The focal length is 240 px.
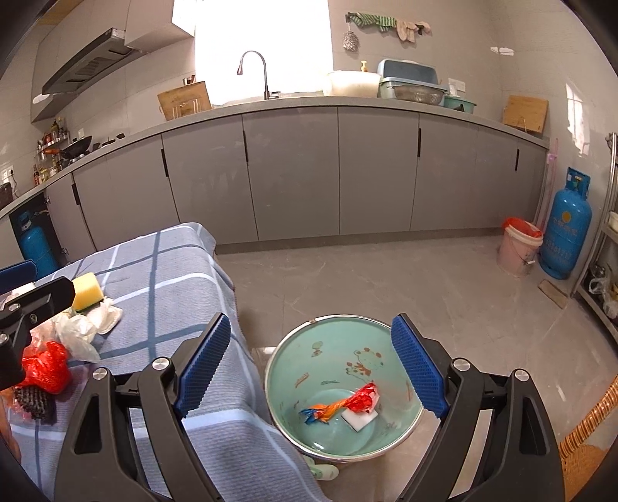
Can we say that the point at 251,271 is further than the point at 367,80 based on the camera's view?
Yes

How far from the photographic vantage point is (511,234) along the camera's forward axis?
0.89 metres

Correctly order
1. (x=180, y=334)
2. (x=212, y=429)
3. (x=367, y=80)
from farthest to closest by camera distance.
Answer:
(x=367, y=80) > (x=180, y=334) > (x=212, y=429)

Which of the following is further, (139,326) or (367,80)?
(367,80)

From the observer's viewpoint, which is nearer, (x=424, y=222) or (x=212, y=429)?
(x=212, y=429)

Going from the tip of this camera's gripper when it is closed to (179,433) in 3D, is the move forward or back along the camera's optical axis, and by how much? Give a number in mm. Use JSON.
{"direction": "back", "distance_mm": 88}

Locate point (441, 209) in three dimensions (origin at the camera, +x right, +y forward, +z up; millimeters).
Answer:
(744, 1192, 249)

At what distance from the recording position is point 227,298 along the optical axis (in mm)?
349

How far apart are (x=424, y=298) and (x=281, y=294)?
0.62 m

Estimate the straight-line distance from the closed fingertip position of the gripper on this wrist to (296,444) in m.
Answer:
0.19

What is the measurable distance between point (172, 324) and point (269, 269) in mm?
940

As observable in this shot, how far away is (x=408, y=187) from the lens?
44.04 inches

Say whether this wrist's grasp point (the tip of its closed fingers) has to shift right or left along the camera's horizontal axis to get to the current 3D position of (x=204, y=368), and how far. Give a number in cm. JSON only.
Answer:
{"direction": "left", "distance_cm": 4.1}

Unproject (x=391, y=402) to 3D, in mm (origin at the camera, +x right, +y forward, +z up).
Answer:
(140, 337, -258)

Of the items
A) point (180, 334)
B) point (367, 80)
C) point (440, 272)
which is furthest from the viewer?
point (440, 272)

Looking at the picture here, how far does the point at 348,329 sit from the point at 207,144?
3.322 feet

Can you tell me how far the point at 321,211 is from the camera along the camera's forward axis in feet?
3.85

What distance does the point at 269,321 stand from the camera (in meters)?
0.89

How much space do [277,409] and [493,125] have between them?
157.8cm

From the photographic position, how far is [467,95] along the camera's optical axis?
50.00 inches

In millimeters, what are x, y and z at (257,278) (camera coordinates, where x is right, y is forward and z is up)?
(-246, 1110, -115)

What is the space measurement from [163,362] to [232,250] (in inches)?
49.77

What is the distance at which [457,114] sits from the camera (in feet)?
2.93

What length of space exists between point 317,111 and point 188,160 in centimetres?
64.5

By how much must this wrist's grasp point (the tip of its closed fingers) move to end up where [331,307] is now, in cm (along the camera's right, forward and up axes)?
(8.4, 80.4, -17.6)

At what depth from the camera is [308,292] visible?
101.7cm

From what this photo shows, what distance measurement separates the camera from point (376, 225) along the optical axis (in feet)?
4.04
